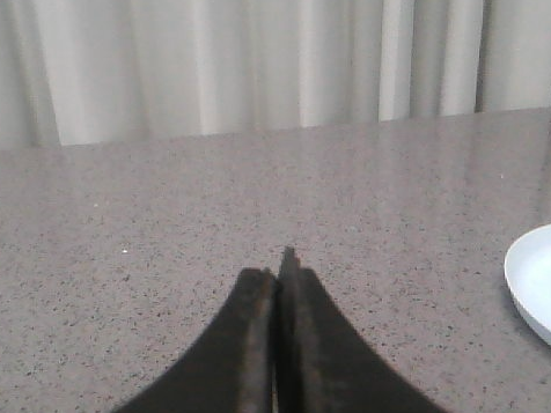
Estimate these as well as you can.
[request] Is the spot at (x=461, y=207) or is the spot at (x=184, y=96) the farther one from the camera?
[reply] spot at (x=184, y=96)
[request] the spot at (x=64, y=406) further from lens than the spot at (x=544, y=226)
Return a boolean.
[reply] false
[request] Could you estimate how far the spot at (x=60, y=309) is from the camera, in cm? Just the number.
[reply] 41.8
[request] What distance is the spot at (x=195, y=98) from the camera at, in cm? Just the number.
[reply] 72.2
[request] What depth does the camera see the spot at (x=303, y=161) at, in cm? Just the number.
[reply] 64.4
